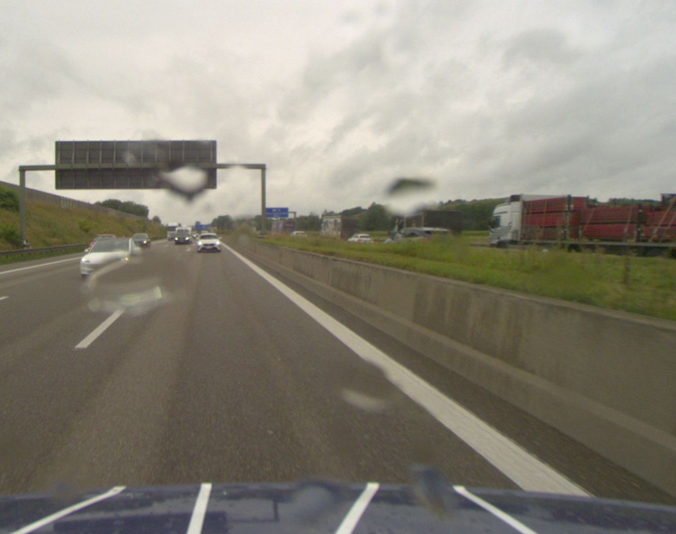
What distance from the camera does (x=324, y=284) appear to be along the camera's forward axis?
449 inches

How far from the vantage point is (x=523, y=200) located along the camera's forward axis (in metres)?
29.8

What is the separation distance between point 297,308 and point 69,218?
65.3 m

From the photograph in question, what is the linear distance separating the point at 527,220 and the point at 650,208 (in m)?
7.15

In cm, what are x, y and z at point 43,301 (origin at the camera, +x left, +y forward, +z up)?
(742, 1105, -92)

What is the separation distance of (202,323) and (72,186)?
121ft

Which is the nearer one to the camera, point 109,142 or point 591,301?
point 591,301

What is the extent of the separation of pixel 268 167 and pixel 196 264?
20409mm

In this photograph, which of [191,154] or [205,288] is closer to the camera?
[205,288]

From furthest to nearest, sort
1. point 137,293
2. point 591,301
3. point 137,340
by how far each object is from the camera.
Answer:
point 137,293, point 137,340, point 591,301

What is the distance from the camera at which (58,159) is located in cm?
3781

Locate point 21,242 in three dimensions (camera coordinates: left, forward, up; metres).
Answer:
(26.51, 36.04, 1.87)

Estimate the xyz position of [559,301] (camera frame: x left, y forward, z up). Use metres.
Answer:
(-2.06, 5.74, -0.33)

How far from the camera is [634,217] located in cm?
2354

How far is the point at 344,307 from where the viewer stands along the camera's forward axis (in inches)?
378

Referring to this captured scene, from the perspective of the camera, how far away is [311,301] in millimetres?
11399

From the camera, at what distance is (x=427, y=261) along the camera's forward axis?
10665 millimetres

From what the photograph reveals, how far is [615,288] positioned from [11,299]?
1265cm

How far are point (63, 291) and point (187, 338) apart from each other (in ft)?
26.1

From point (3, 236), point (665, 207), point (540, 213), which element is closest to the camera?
point (665, 207)

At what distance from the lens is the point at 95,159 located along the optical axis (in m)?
38.6

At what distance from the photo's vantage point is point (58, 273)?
18.8 m

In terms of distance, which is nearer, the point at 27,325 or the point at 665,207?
the point at 27,325
